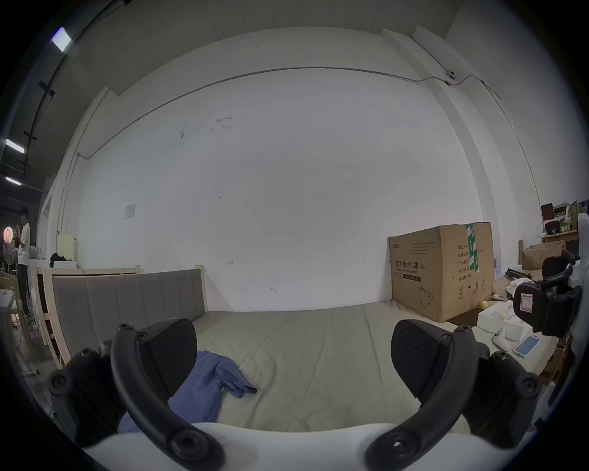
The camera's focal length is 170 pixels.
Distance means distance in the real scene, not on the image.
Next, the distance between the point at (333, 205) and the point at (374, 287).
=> 0.7 metres
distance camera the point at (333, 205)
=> 1.3 metres
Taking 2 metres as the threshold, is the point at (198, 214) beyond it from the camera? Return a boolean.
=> False
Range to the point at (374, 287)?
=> 1.2 metres
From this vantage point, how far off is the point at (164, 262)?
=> 1.3 metres
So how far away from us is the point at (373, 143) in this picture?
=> 1.4 metres
